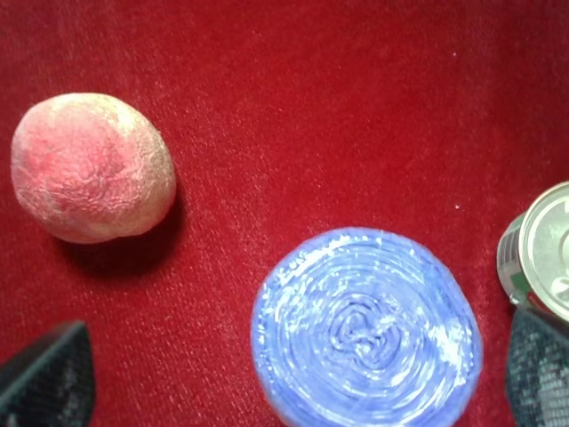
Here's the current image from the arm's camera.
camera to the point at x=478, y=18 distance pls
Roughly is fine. 31 cm
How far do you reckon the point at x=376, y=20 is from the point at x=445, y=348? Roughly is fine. 22 cm
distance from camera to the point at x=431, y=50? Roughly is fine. 30 cm
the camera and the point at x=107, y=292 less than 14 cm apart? nope
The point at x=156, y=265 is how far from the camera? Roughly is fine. 27 cm
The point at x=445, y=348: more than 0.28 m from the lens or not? nope
